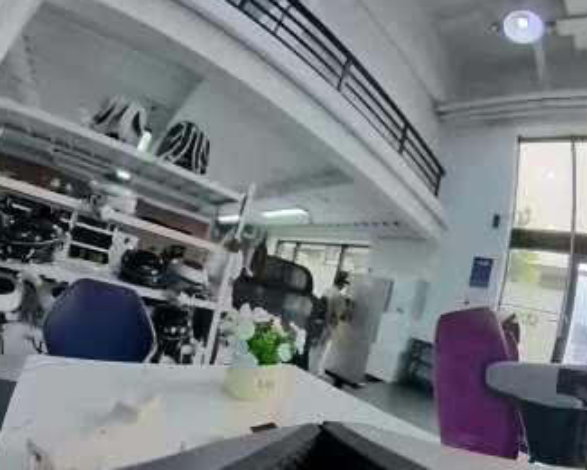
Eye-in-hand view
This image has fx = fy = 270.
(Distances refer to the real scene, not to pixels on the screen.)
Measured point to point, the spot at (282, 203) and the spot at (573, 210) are 4.6 metres apart.
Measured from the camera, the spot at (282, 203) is 4.9 metres away.
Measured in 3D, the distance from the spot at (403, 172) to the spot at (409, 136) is 1.0 metres.
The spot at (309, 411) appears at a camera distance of 0.5 metres.
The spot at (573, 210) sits 2.8 metres from the camera.
